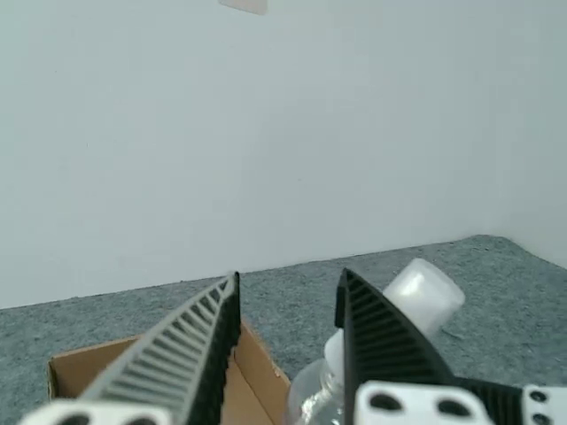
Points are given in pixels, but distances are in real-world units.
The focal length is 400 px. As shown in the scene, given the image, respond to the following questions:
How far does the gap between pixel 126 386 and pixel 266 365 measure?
29.5 centimetres

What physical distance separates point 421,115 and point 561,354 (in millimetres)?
364

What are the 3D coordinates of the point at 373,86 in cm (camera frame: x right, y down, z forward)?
(12.7, -18.4, 56.1)

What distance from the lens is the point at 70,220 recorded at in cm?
48.0

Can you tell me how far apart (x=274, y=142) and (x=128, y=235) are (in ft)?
0.741

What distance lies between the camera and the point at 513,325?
1.572 feet

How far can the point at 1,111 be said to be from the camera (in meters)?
0.409

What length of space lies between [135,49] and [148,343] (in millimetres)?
424

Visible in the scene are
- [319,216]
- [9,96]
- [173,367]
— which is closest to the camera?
[173,367]

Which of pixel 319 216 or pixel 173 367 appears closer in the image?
pixel 173 367

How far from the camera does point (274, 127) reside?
529 millimetres

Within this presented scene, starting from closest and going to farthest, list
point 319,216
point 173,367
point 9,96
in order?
point 173,367 → point 9,96 → point 319,216

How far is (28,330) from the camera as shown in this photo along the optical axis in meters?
0.450

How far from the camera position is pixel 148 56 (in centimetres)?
44.4

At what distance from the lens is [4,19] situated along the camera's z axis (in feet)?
1.257

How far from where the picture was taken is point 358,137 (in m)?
0.583

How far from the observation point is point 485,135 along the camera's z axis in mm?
672

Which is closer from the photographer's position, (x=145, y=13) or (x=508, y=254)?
(x=145, y=13)

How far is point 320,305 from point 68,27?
0.413 meters

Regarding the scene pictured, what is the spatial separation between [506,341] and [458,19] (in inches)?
17.28

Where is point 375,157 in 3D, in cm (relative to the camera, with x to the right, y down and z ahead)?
(14.0, -9.2, 60.6)

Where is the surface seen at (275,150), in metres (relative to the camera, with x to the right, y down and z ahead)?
(-0.010, -0.091, 0.543)

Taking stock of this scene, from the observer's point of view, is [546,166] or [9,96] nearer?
[9,96]
